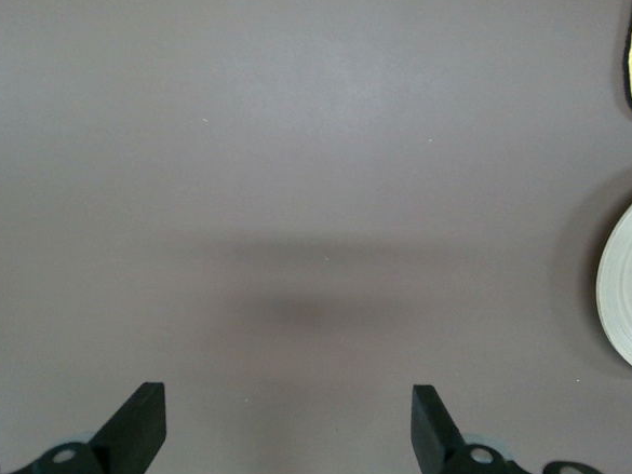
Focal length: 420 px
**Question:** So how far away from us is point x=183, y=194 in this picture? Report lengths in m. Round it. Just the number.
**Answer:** 0.54

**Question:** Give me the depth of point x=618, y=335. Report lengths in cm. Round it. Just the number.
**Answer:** 52

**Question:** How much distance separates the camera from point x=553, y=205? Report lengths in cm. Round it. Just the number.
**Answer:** 52

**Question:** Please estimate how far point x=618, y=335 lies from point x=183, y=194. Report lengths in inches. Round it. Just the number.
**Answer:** 23

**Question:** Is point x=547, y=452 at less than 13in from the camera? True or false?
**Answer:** False

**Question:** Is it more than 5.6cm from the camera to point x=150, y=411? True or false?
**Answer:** True

